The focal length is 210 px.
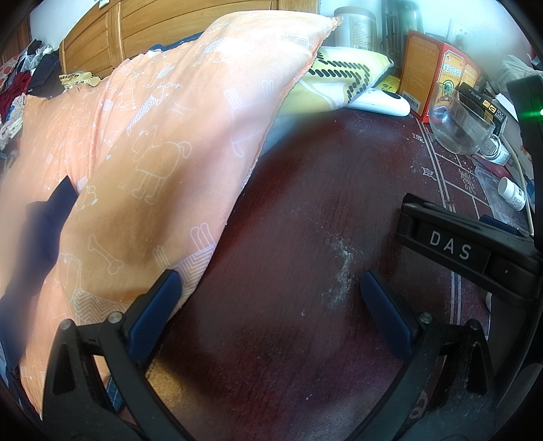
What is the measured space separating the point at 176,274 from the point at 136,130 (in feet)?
0.344

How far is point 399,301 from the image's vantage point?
2.92 inches

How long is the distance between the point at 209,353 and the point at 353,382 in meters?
0.080

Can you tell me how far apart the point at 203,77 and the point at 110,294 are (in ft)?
0.503

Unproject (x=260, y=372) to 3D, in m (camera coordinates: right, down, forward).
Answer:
(-0.004, 0.080, 0.087)

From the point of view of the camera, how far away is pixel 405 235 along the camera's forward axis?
0.100 metres

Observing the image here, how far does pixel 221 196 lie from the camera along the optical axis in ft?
0.394

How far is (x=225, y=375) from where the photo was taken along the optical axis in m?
0.085

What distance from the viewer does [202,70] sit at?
11.8 cm

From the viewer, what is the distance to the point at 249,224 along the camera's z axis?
13.8 cm

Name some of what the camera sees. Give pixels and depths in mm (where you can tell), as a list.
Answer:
- dark red table [305,237]: 133 mm
- wooden headboard [152,30]

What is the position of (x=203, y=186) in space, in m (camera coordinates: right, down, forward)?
(-0.037, -0.018, 0.115)

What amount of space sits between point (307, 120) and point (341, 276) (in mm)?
174

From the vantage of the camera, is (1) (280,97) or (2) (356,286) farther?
(1) (280,97)

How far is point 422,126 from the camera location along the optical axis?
0.236 m

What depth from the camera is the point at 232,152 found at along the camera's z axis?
4.80 inches

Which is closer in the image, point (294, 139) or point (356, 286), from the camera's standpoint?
point (356, 286)
